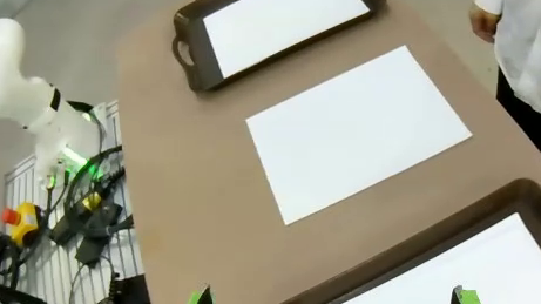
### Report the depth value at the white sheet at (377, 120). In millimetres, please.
632 millimetres

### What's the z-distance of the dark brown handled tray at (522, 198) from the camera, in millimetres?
511 millimetres

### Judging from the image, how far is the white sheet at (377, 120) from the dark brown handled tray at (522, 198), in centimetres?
24.4 centimetres

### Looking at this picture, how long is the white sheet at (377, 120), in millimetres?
293 millimetres

